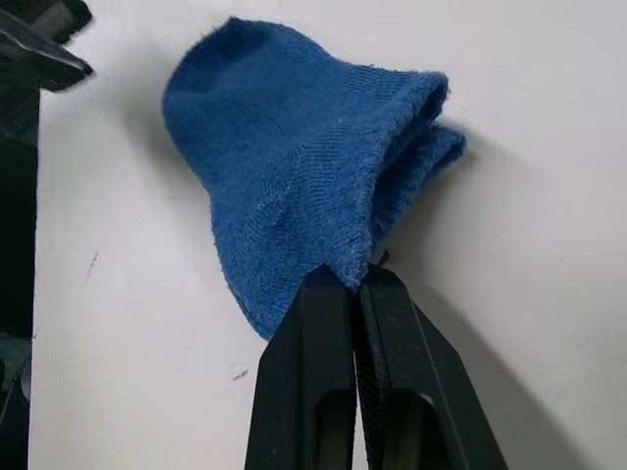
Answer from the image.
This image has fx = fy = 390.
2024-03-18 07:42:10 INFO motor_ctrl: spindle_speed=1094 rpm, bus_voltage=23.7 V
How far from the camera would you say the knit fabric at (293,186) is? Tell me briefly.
0.120m or so.

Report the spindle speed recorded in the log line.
1094 rpm

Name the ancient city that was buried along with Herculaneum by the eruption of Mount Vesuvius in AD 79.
Pompeii

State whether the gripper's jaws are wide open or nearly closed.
Nearly closed

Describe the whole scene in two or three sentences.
A black two-fingered gripper reaches in from the bottom of the view and pinches the edge of a folded piece of blue knit fabric. The fabric is over a plain white surface with a few small dark marks on it. Dark, blurry objects are visible along the left edge.

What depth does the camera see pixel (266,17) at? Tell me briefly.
The depth is 0.223m.

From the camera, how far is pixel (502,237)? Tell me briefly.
0.107m.

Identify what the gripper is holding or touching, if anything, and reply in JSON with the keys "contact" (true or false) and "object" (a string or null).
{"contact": true, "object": "blue knit fabric"}

